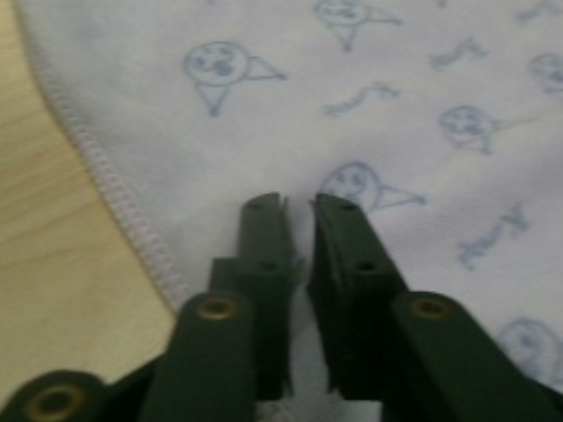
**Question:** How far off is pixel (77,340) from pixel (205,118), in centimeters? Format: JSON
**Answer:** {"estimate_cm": 6.2}

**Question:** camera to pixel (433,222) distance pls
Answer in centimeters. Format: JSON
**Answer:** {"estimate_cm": 12.7}

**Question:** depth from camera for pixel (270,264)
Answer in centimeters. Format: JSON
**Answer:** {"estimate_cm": 8.2}

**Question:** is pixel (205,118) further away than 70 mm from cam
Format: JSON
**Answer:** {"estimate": true}

